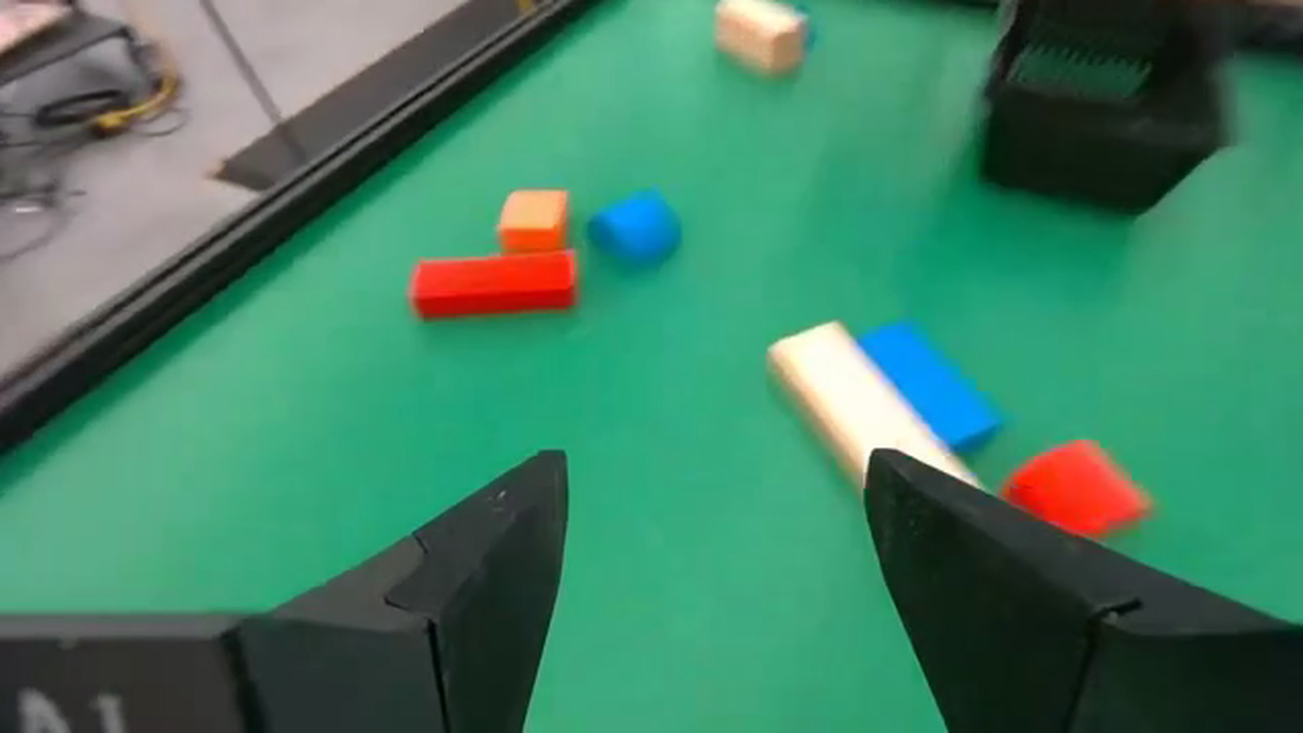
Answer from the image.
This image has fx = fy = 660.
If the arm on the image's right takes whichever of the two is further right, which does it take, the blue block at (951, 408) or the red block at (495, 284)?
the blue block

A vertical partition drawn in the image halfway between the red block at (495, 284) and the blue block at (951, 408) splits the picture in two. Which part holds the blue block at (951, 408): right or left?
right

